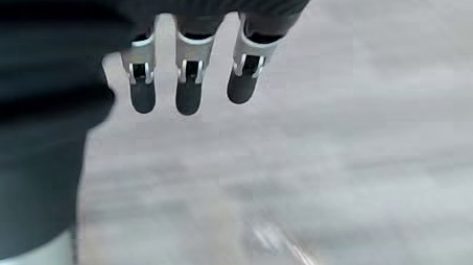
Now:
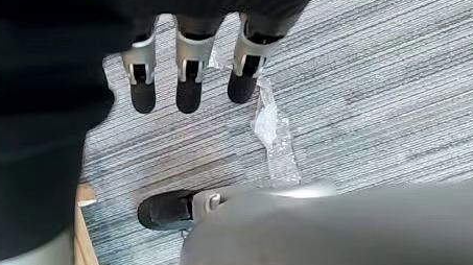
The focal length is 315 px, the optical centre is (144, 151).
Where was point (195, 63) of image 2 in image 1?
on the gripper
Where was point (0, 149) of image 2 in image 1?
on the gripper
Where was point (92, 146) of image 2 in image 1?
out of view
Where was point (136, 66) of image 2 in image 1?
on the gripper
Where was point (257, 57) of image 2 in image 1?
on the gripper
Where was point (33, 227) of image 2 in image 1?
on the gripper
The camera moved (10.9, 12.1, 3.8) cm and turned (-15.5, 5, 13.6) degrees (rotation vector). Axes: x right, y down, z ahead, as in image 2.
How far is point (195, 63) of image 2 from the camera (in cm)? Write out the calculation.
In image 1: it moves with the camera, so can't triangulate
Estimated depth ≈ 16.2 cm
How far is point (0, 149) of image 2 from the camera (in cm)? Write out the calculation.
In image 1: it moves with the camera, so can't triangulate
Estimated depth ≈ 5.8 cm
